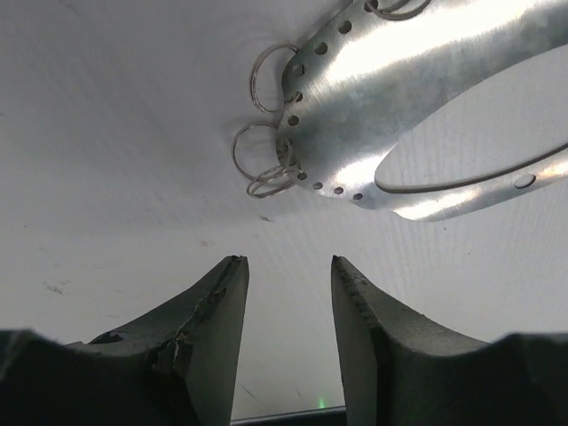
Prompt: Out of the point at <496, 193> and the point at <92, 69>, which one is the farther away?
Response: point at <496, 193>

Prompt: When you look at this photo, can you tell me which of the two, the point at <189, 106> or the point at <256, 350>, is positioned farther away from the camera that took it?
Response: point at <256, 350>

Prompt: From where this photo was taken, how far away is the point at <375, 90> (millimetres)? Roughly is fine.
Response: 136

Prompt: Depth reading at the point at <48, 84> (millimetres)? Roughly is fine.
Response: 134

Prompt: what depth is the point at <449, 136> at
Measure in millimetres. Roughly is fine.
Response: 150

Prompt: Can you measure the point at <48, 84> to the point at <449, 136> (millimetres)? Roughly is fine.
Response: 148

